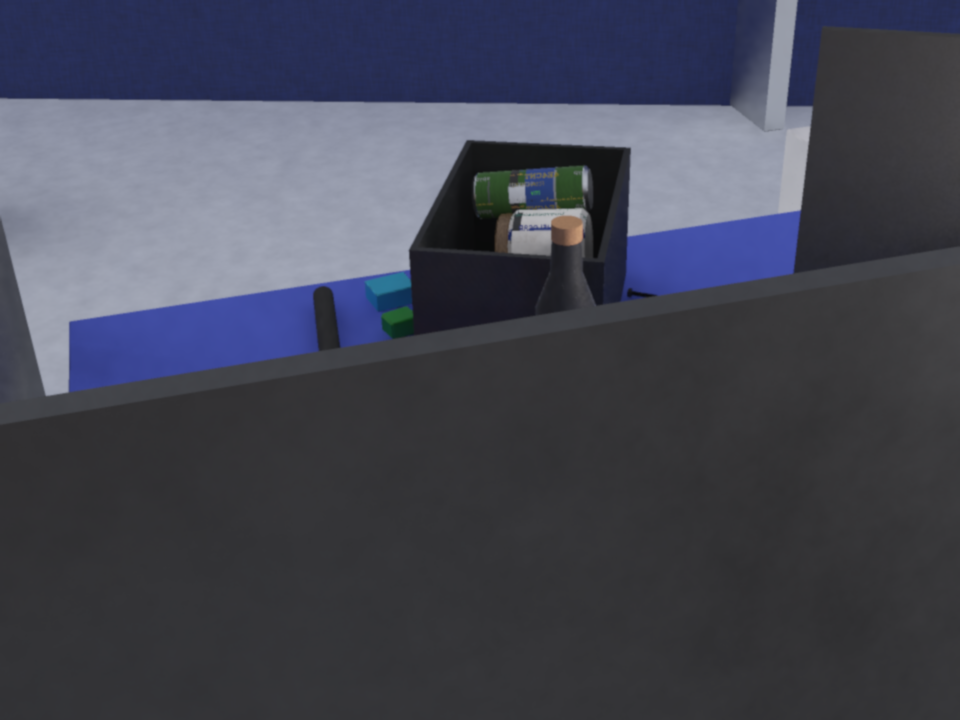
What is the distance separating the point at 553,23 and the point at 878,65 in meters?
3.178

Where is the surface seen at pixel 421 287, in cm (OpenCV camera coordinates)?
(-6.1, -7.5, 129.7)

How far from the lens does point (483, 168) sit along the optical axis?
1.533 m

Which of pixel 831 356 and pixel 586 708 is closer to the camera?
pixel 831 356

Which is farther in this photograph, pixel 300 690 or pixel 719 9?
pixel 719 9

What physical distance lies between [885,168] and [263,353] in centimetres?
71.4

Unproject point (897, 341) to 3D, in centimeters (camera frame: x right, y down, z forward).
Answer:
(24.8, -1.1, 74.3)

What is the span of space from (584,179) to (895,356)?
700 mm

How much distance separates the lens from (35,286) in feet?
10.600

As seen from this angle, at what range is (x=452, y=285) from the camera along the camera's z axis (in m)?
1.288

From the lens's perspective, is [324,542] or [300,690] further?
[300,690]

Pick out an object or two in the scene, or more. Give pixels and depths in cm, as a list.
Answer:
- plug (398, 322): 144.7 cm

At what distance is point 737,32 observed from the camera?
13.293ft

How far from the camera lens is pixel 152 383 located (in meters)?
0.640

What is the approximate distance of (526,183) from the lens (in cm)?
142.0

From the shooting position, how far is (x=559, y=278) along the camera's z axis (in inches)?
47.11

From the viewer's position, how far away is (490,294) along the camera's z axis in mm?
1285

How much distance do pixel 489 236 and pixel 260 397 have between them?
961mm
